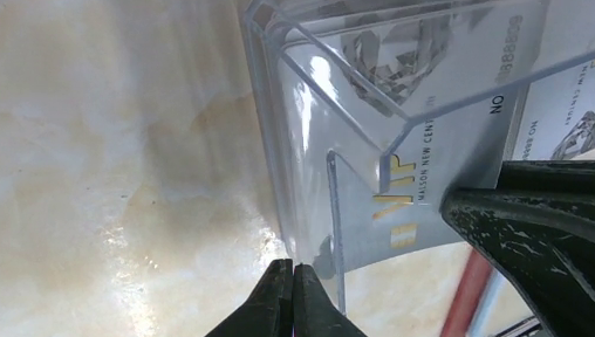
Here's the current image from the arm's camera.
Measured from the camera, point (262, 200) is 6.2 inches away.
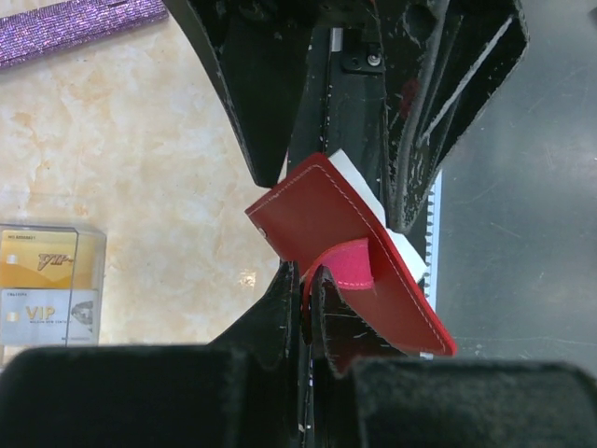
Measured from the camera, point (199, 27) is 5.8 inches away.
